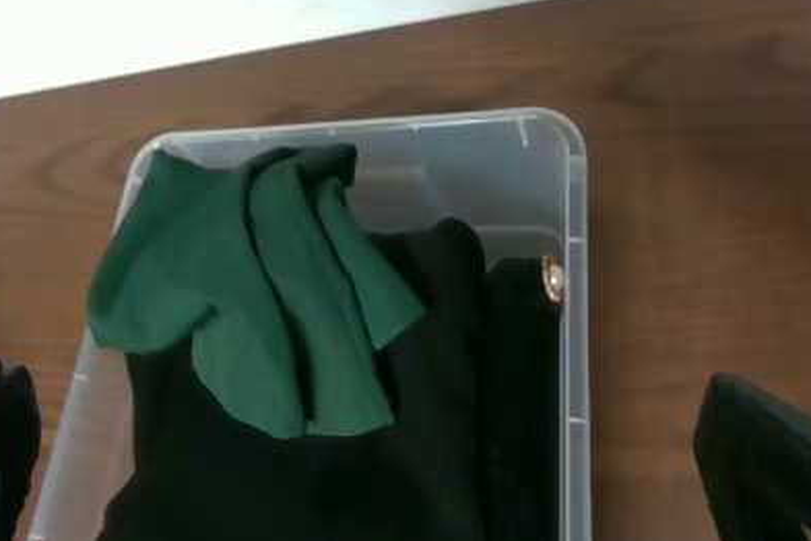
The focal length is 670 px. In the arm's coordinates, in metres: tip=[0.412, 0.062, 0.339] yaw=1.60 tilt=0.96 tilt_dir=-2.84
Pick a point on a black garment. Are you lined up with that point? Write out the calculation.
Black garment: pixel (521, 374)
Spot straight below the gripper: (559, 495)
Offset right in the picture ≈ -0.012 m
Offset up in the picture ≈ 0.051 m
Picture right, in the arm's axes = (cos(yaw), sin(yaw)) = (cos(1.60), sin(1.60)) = (-0.029, 1.000)
Picture up, in the arm's axes = (-sin(yaw), cos(yaw)) = (-1.000, -0.029)
Move = offset right × picture right + offset up × picture up = -0.012 × (-0.029, 1.000) + 0.051 × (-1.000, -0.029) = (-0.051, -0.013) m
Target = tip + move = (0.412, 0.062) + (-0.051, -0.013) = (0.361, 0.049) m
Length of the move = √((-0.051)² + (-0.013)²) = 0.053 m
Lined up (within 0.02 m)? 0.053 ≥ 0.02, so no
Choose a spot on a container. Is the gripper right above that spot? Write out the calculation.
Container: pixel (483, 168)
Spot straight below the gripper: (559, 495)
Offset right in the picture ≈ -0.025 m
Offset up in the picture ≈ 0.176 m
Picture right, in the arm's axes = (cos(yaw), sin(yaw)) = (cos(1.60), sin(1.60)) = (-0.029, 1.000)
Picture up, in the arm's axes = (-sin(yaw), cos(yaw)) = (-1.000, -0.029)
Move = offset right × picture right + offset up × picture up = -0.025 × (-0.029, 1.000) + 0.176 × (-1.000, -0.029) = (-0.175, -0.030) m
Target = tip + move = (0.412, 0.062) + (-0.175, -0.030) = (0.237, 0.032) m
Length of the move = √((-0.175)² + (-0.030)²) = 0.178 m
Lined up (within 0.02 m)? 0.178 ≥ 0.02, so no
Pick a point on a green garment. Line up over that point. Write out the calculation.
Green garment: pixel (244, 265)
Spot straight below the gripper: (559, 495)
Offset right in the picture ≈ -0.132 m
Offset up in the picture ≈ 0.102 m
Picture right, in the arm's axes = (cos(yaw), sin(yaw)) = (cos(1.60), sin(1.60)) = (-0.029, 1.000)
Picture up, in the arm's axes = (-sin(yaw), cos(yaw)) = (-1.000, -0.029)
Move = offset right × picture right + offset up × picture up = -0.132 × (-0.029, 1.000) + 0.102 × (-1.000, -0.029) = (-0.098, -0.135) m
Target = tip + move = (0.412, 0.062) + (-0.098, -0.135) = (0.314, -0.073) m
Length of the move = √((-0.098)² + (-0.135)²) = 0.167 m
Already lined up (within 0.02 m)? 0.167 ≥ 0.02, so no
